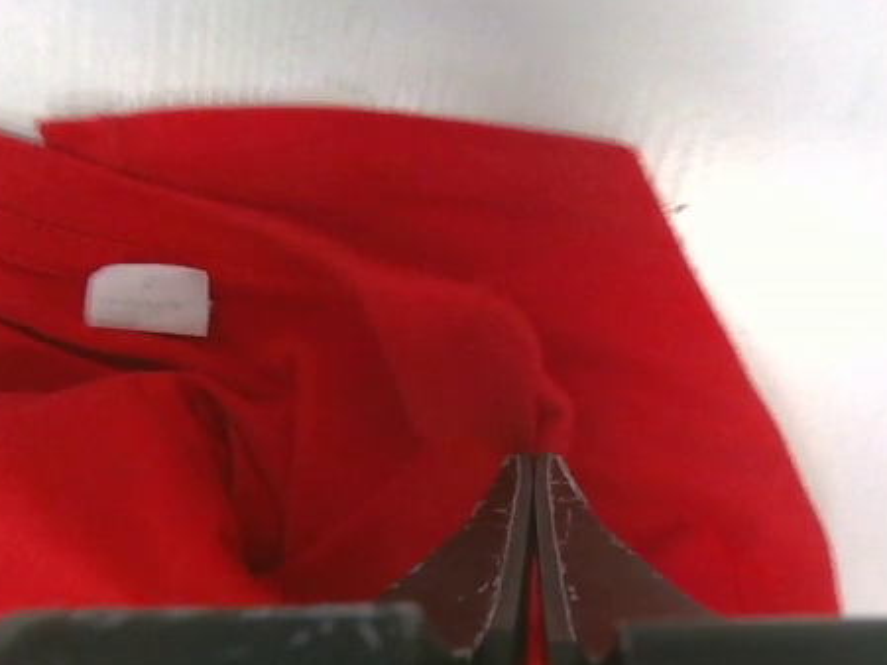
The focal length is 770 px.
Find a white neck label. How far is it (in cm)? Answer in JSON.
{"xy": [148, 298], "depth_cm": 18.1}
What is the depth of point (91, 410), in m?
0.164
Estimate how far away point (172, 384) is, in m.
0.180
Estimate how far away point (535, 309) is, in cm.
19.0
